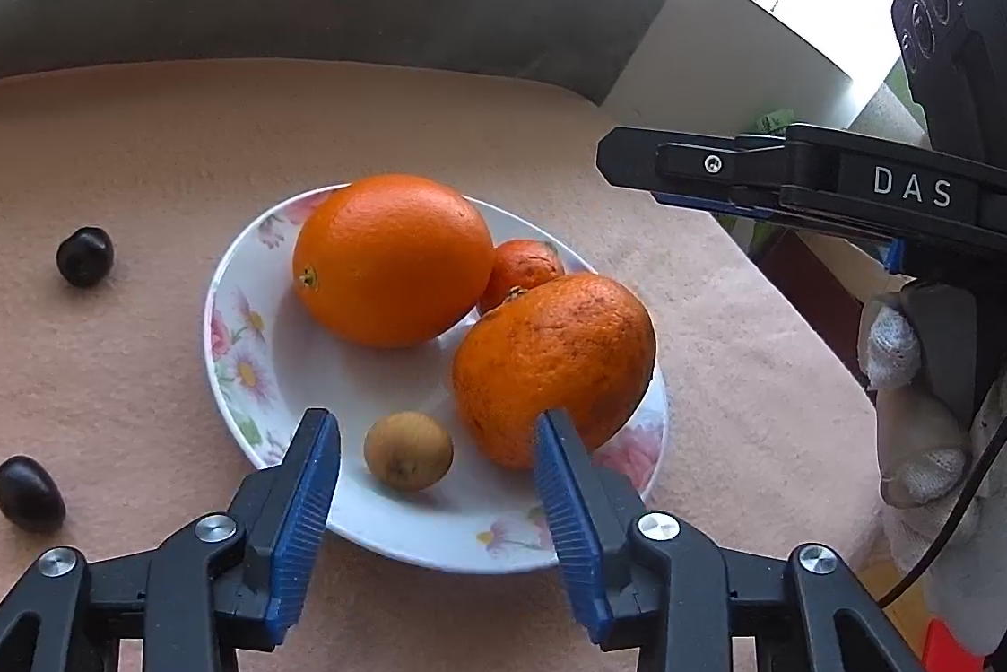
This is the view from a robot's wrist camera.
Question: In a Cartesian frame with y pointing up over the image, would subtracting the y of the small mandarin @ (520, 263) from the y of the tan longan @ (408, 450) give a positive or negative number?
A. positive
B. negative
Answer: B

Question: To group a napkin with the flowered white plate @ (246, 375), which side of the photo, right or left, should it be placed on?
A. left
B. right
Answer: A

Question: Printing this photo line by line beginning at the top, would the tan longan @ (408, 450) start printing earlier than the small mandarin @ (520, 263)?
A. yes
B. no
Answer: B

Question: Which way should I slide the picture under the crop box to centre the flowered white plate @ (246, 375), right or left?
A. right
B. left
Answer: A

